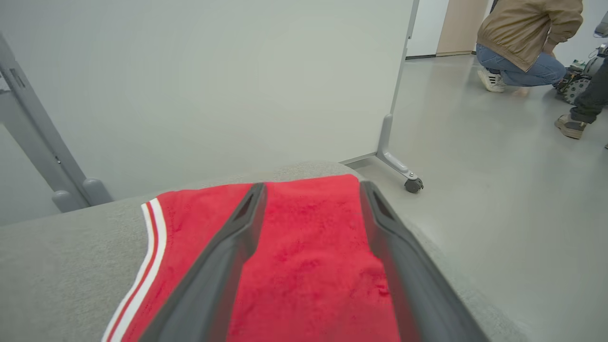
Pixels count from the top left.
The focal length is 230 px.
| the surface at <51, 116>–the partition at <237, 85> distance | 37.7 cm |
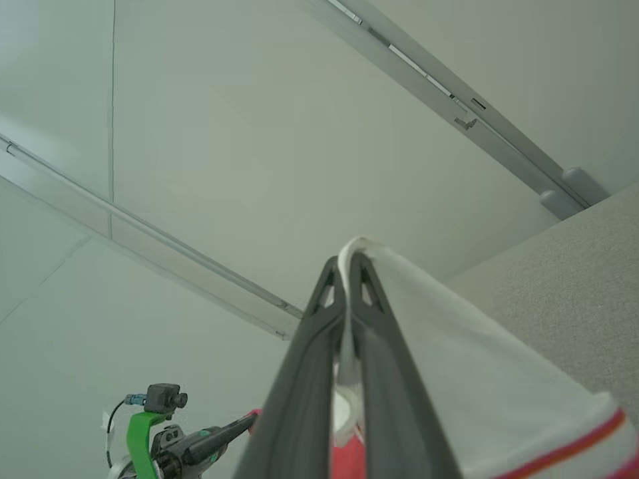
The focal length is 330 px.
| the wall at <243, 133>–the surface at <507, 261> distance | 61.9 cm |
